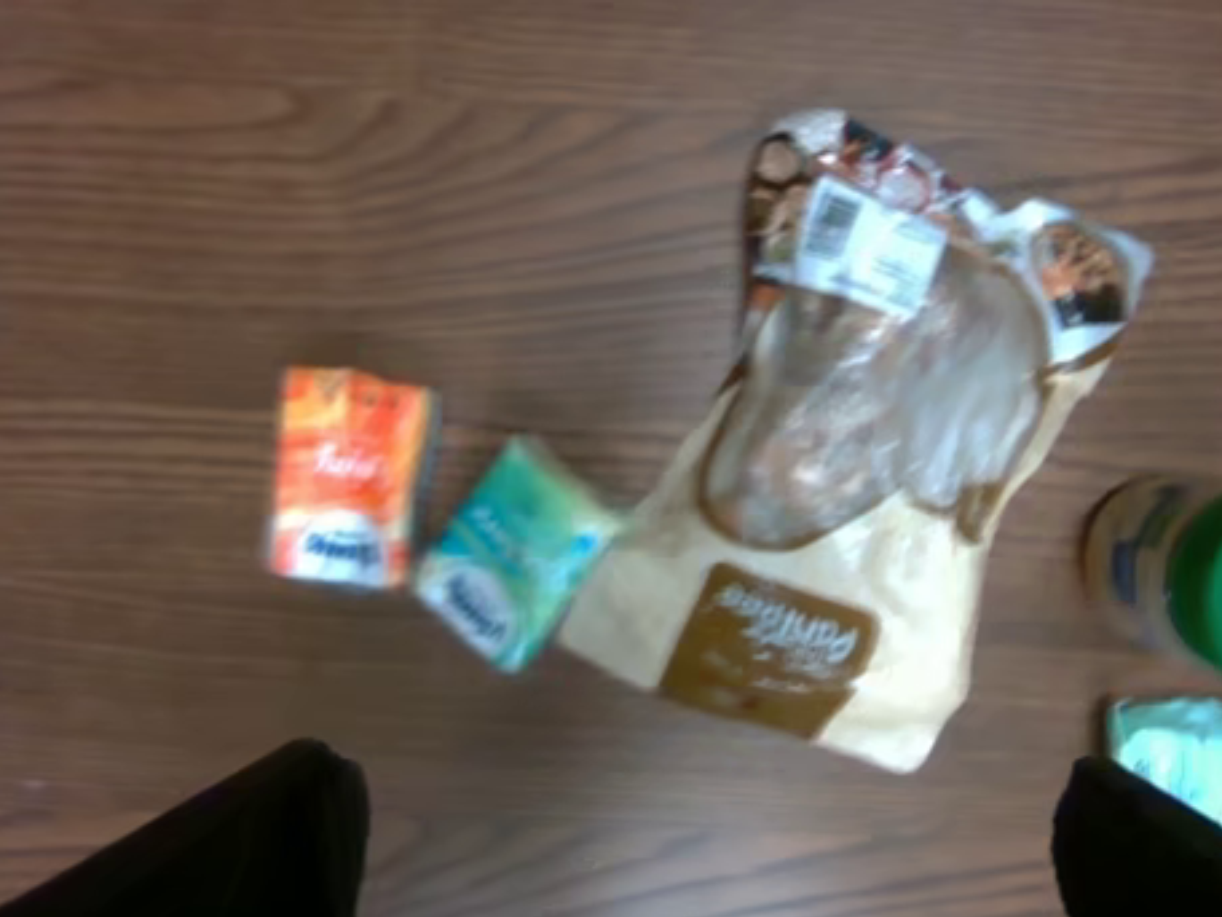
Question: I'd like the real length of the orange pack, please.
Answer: Roughly 7.7 cm.

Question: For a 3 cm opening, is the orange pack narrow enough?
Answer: nope

